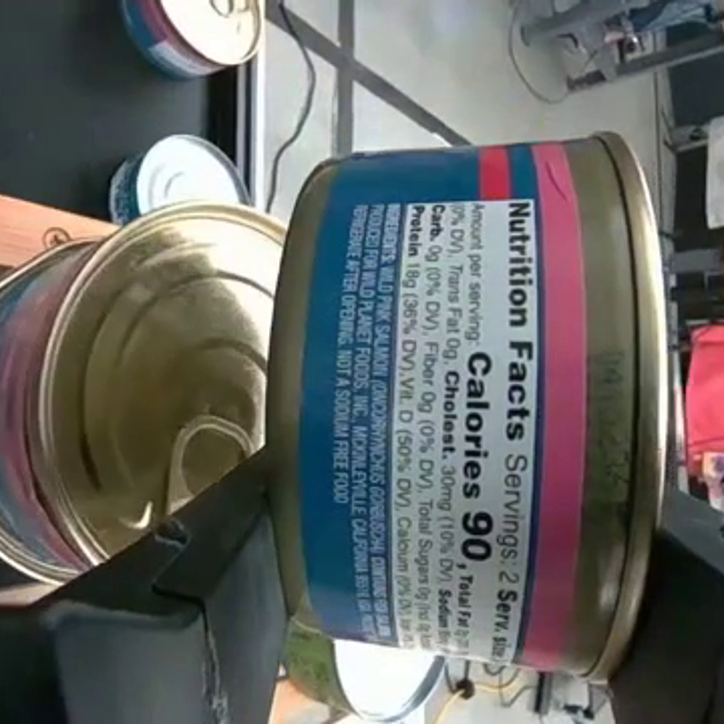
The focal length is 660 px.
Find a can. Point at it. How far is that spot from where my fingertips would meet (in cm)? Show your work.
Where the fingertips would meet: pixel (439, 467), depth: about 10.9 cm
Can: pixel (467, 354), depth: about 7.5 cm
Forward = object depth - fingertip depth = 7.5 - 10.9 = -3.4 cm
Right of the fingertips: about 0.0 cm
Down from the fingertips: about -1.9 cm
Total distance = sqrt(forward^2 + right^2 + down^2) = sqrt((-3.4)^2 + 0.0^2 + (-1.9)^2) = 3.9 cm
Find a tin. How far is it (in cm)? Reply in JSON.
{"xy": [149, 403], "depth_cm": 12.6}
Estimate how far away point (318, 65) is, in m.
1.87
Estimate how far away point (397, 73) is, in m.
2.19
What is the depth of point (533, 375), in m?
0.07
